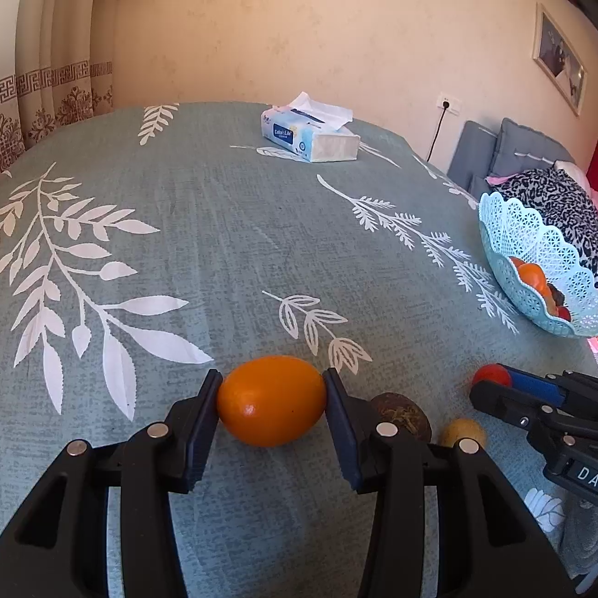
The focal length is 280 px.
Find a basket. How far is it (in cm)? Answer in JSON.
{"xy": [501, 227], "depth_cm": 26.9}
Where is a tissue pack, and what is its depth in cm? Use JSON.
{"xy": [289, 127], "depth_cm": 32.8}
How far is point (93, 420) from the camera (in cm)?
10.9
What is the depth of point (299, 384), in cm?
10.2
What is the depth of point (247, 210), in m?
0.239
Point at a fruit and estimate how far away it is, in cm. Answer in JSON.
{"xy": [271, 399], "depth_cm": 9.7}
